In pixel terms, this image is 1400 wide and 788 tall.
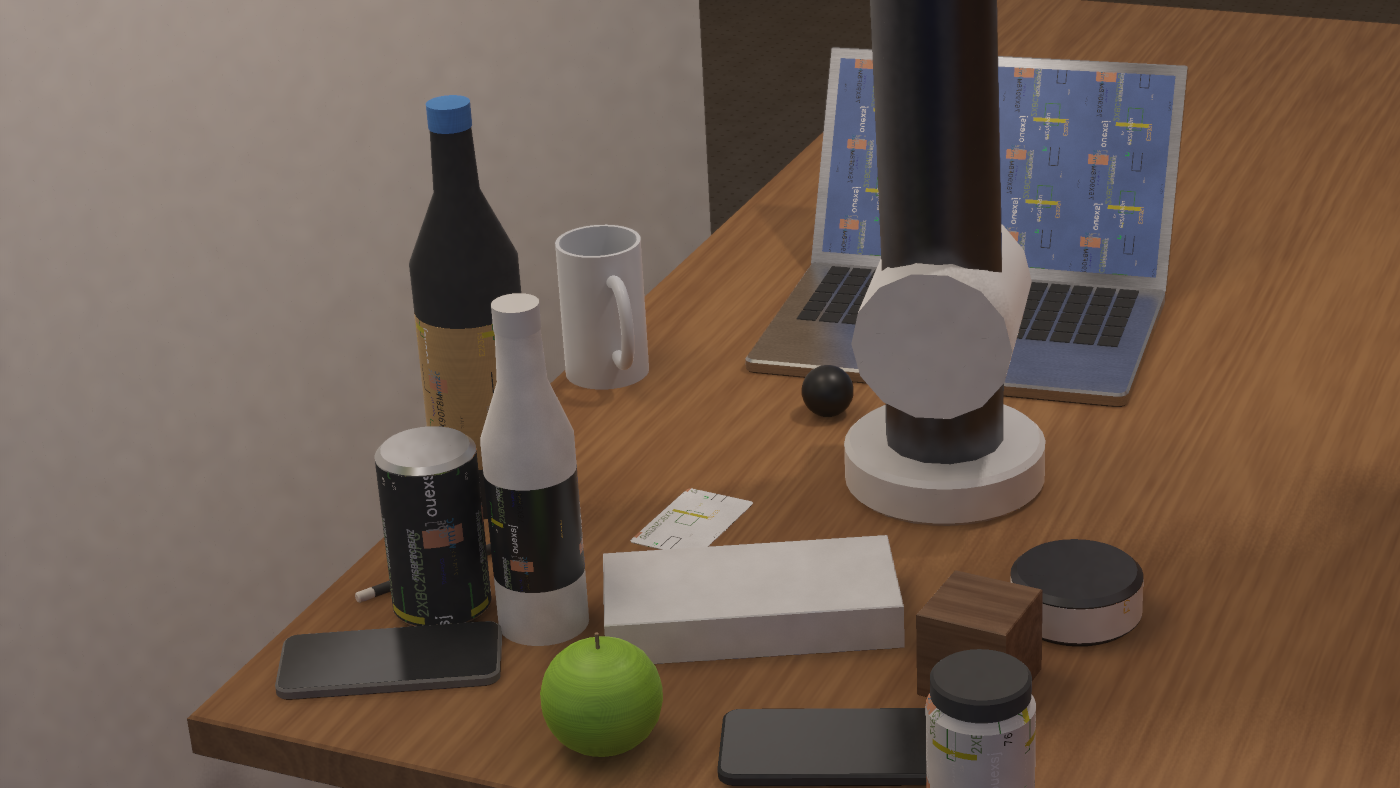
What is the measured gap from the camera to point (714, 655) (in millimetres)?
1557

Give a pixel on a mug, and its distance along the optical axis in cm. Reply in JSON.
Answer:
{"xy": [602, 306], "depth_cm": 189.4}

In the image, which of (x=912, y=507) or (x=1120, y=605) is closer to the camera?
(x=1120, y=605)

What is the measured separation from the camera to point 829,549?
1.62 metres

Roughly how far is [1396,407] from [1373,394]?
2.6cm

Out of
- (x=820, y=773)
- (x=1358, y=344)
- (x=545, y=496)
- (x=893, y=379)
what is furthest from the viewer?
(x=1358, y=344)

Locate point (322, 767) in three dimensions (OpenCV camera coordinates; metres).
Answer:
(-0.233, 0.230, 1.502)

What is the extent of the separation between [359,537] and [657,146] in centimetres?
74.6

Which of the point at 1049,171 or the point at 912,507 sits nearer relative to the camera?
the point at 912,507

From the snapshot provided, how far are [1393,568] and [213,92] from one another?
1.06 metres

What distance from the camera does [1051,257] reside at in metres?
2.04

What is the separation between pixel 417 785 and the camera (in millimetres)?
1475

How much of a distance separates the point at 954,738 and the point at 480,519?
0.40 m

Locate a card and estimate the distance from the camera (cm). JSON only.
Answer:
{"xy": [692, 521], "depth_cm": 172.4}

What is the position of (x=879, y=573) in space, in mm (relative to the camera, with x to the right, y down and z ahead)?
(117, 117, 1585)

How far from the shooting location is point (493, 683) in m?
1.55

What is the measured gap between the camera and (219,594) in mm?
2195

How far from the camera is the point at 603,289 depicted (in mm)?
1888

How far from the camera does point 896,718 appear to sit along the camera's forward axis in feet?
4.84
